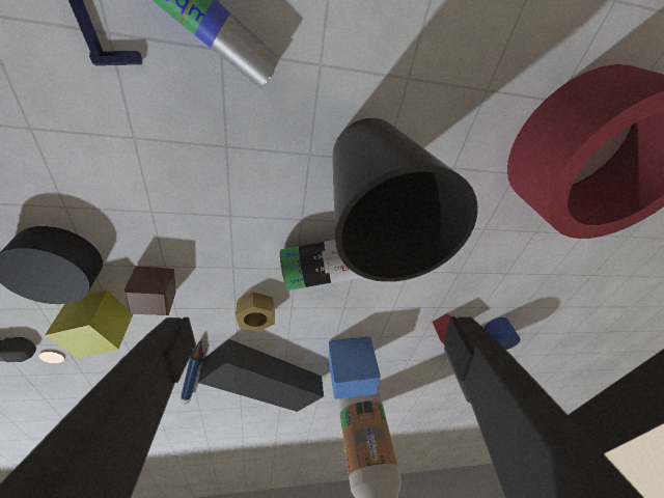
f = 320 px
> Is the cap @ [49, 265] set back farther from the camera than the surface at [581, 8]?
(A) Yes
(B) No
(A) Yes
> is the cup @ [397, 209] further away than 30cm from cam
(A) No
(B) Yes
(A) No
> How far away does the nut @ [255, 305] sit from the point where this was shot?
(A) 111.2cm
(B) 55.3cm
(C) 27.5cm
(C) 27.5cm
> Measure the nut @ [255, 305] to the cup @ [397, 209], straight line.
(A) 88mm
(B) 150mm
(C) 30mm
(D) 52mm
(B) 150mm
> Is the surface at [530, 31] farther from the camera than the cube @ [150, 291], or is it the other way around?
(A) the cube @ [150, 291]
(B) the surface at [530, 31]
(A) the cube @ [150, 291]
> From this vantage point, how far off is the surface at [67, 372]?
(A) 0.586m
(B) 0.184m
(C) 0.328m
(C) 0.328m
